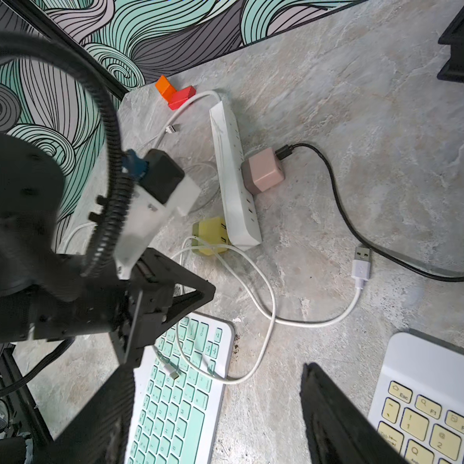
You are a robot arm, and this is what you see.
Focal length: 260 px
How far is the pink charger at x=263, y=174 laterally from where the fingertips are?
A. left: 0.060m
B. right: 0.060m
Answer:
B
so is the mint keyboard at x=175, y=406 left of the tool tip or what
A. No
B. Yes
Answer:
B
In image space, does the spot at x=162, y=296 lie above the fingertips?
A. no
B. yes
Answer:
B
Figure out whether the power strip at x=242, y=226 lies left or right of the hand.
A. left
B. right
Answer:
B
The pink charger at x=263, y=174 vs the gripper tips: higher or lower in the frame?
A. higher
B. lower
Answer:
A
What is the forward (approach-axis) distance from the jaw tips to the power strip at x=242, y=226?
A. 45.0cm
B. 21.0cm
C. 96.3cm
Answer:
B
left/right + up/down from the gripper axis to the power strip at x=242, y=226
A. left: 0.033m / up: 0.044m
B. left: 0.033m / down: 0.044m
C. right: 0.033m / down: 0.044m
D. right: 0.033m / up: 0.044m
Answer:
C
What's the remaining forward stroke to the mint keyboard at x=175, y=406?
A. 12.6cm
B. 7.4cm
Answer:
A
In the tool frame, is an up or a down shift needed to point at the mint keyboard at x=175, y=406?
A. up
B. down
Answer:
B
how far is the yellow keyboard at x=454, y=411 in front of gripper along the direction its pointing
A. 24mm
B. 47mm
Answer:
B
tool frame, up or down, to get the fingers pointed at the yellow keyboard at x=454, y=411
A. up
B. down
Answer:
B
